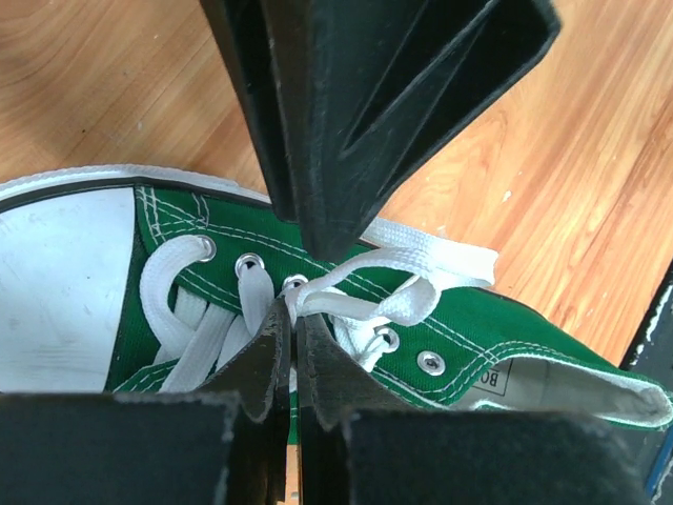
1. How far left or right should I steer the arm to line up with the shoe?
left: 5.7 cm
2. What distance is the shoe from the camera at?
13.0 cm
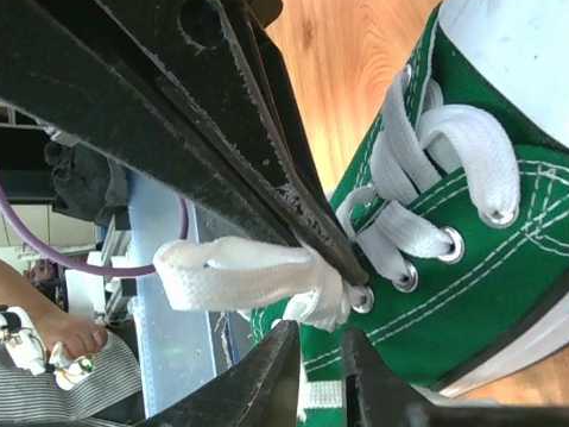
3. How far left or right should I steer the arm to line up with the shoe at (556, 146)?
right: 5.3 cm
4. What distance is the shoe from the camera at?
10.9 cm
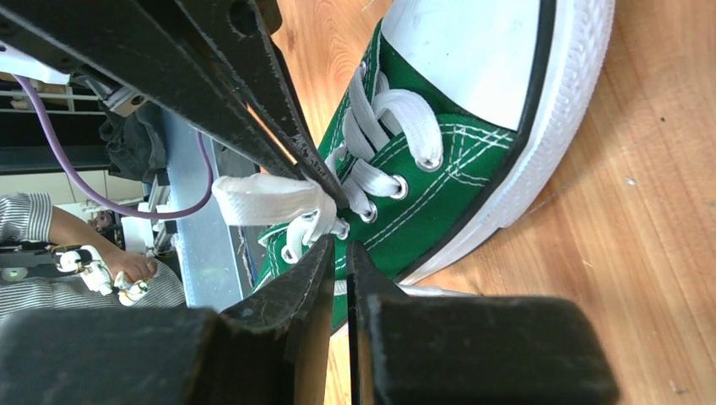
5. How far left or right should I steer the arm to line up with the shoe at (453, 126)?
right: 3.9 cm
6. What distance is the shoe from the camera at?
11.9 cm
